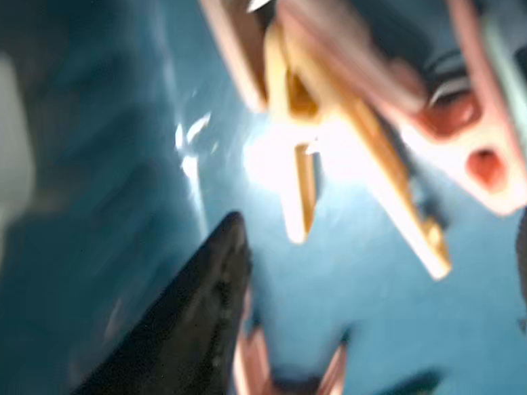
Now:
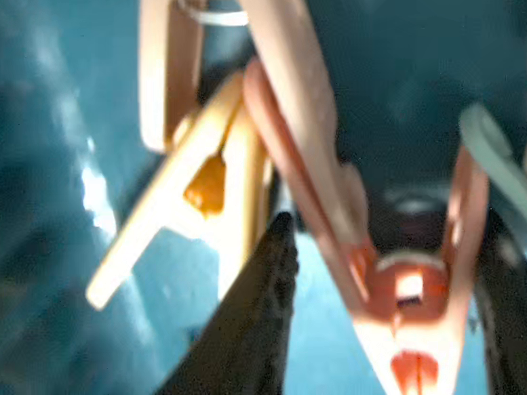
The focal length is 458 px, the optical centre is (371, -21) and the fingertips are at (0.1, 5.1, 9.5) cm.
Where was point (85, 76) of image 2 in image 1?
[179, 51]
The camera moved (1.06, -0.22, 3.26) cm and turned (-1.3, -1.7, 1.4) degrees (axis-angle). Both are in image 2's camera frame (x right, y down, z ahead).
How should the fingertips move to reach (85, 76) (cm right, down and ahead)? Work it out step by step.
Match in image 1: (179, 51)
Lens distortion: small
Corrected for the turn = (179, 51) rotated by (1.3, 1.7, -1.4) degrees = (197, 44)
Shift in x = 197 − 85 = 112 px
Pixels from centre = 197 − 371 = -174 px
Depth = (focal length × move right − pixels from centre × move ahead) / shift = (458 × 1.06 − (-174) × 3.26) / 112 = (485.48 − (-567.24)) / 112 = 1052.72 / 112 = 9.4 cm
Right of the camera = (x − centre x) × depth / focal length = (85 − 371) × 9.4 / 458 = -5.9 cm
Down from the camera = (y − centre y) × depth / focal length = (76 − (-21)) × 9.4 / 458 = 2.0 cm
Offset = (right, down, depth) − fingertips = (-5.9, 2.0, 9.4) − (0.1, 5.1, 9.5) = (-6.0, -3.1, -0.1) cm
Is that point where the fingertips would close? no
